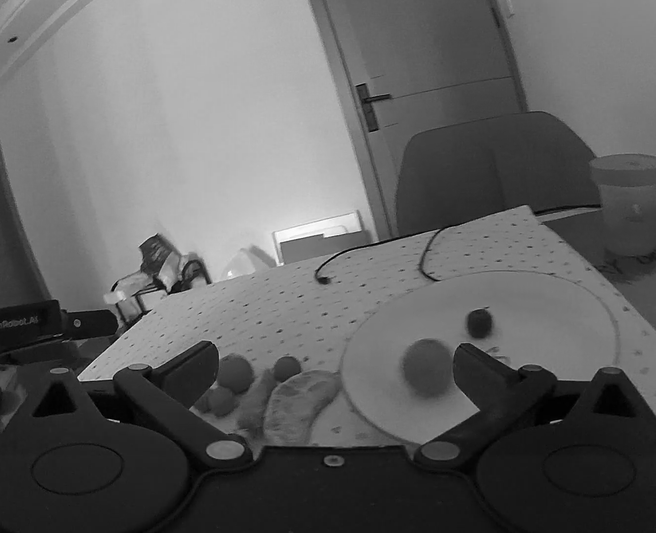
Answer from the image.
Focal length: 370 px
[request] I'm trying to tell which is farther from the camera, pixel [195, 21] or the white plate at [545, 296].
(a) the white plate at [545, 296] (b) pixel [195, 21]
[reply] b
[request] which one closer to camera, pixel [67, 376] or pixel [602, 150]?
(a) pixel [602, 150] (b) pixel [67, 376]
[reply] b
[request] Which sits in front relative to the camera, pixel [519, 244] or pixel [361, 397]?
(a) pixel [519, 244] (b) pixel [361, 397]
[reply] b
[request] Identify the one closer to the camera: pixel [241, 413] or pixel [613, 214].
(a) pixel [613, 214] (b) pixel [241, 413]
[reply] b
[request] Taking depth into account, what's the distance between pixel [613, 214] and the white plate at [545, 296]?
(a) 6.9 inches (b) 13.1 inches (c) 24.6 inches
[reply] a
